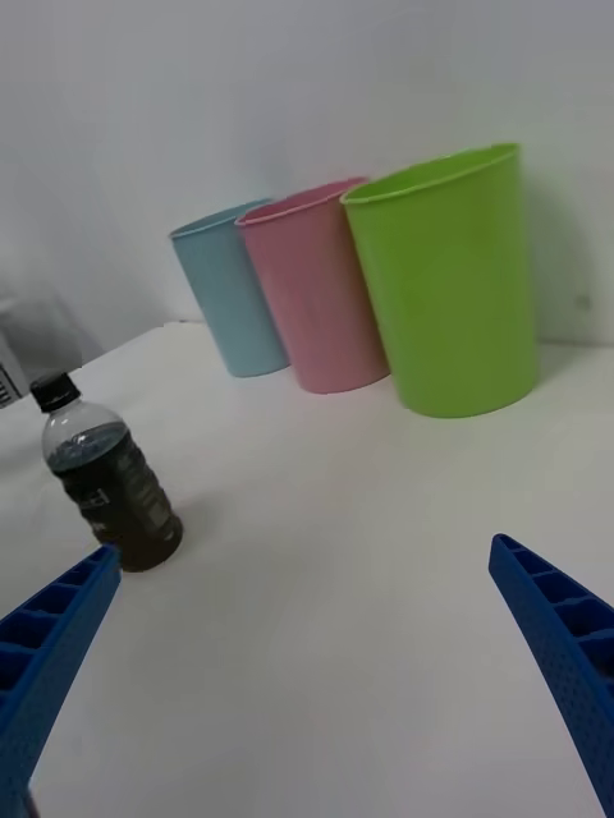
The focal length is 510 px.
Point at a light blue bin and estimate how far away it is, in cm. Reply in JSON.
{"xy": [214, 257], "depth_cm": 65.7}
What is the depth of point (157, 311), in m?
1.22
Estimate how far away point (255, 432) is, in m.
0.60
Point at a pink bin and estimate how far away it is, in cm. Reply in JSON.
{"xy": [306, 260], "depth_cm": 53.6}
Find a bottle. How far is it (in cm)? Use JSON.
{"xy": [95, 455], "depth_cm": 38.5}
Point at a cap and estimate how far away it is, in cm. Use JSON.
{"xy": [50, 393], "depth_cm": 37.3}
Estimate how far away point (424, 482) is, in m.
0.43
